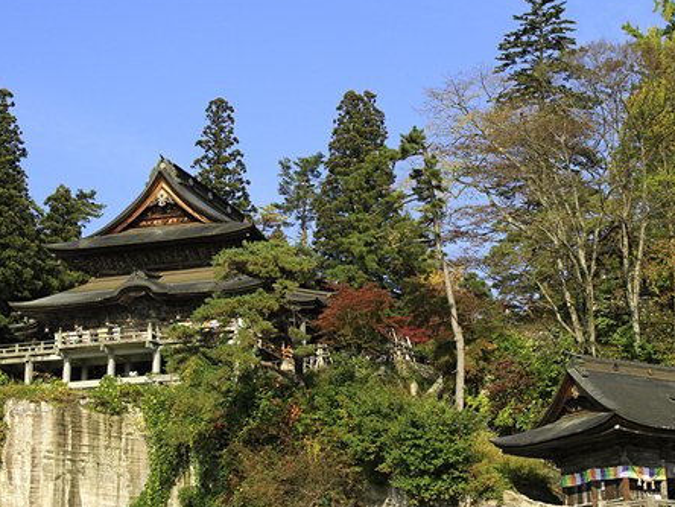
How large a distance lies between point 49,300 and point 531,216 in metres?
18.9

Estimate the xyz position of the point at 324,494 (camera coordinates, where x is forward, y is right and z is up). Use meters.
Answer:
(30.74, -0.37, -6.87)

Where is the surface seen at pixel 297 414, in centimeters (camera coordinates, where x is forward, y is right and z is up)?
(3243, -121, -485)

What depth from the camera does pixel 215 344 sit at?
33.5 metres

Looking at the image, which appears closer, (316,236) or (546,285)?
(546,285)

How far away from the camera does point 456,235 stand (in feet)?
120

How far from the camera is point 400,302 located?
38.8 meters

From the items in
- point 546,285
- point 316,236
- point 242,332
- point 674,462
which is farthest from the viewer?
point 316,236

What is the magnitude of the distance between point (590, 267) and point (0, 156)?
2845 cm

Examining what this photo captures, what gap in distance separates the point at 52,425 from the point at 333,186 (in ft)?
78.1

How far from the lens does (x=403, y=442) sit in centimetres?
2878

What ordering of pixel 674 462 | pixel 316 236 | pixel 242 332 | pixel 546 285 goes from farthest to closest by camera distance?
pixel 316 236 → pixel 546 285 → pixel 242 332 → pixel 674 462

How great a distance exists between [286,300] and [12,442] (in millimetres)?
10376

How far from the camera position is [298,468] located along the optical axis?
102 ft

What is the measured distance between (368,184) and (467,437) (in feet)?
75.5

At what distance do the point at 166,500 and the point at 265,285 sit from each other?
7.61 m

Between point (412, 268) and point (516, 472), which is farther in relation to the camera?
point (412, 268)

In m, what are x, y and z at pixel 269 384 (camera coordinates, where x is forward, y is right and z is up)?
(33.28, -2.09, -4.04)

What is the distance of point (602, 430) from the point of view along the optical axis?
86.5 feet

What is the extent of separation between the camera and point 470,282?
40483 mm

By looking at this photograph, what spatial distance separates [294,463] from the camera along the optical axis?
1226 inches

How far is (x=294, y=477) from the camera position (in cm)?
3097

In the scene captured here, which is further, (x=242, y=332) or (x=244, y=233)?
(x=244, y=233)
